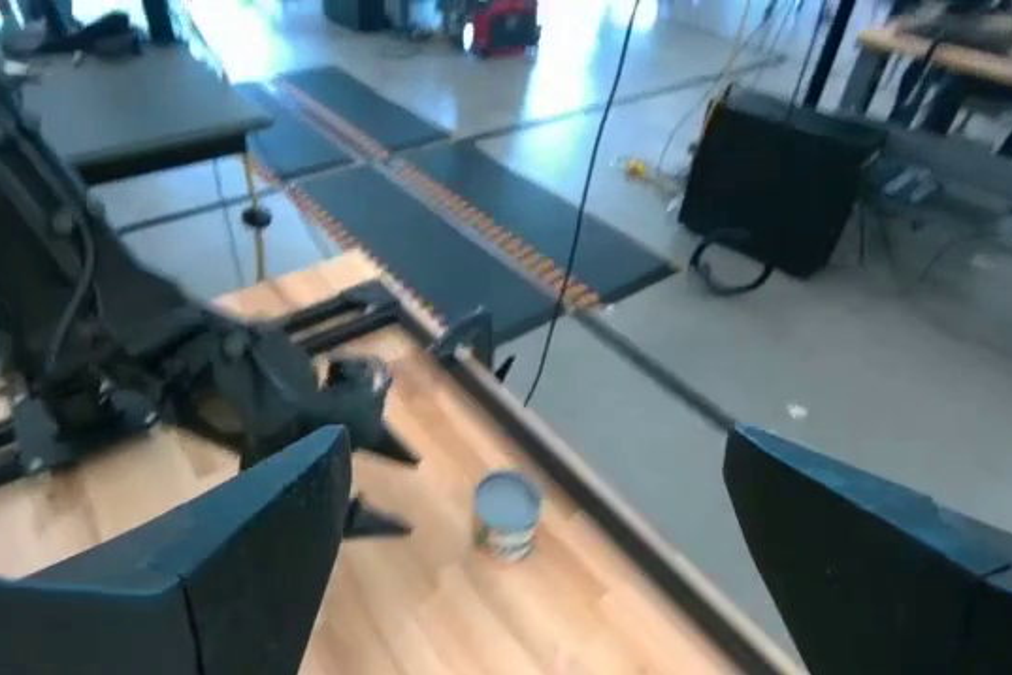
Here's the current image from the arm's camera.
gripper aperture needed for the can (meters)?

0.060 m

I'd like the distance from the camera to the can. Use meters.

0.543 m

